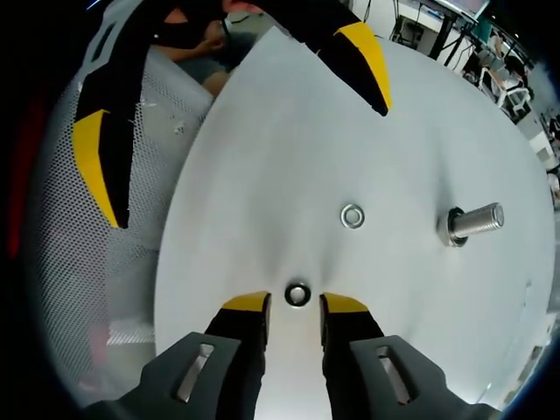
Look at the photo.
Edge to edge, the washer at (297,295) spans 1.9cm.
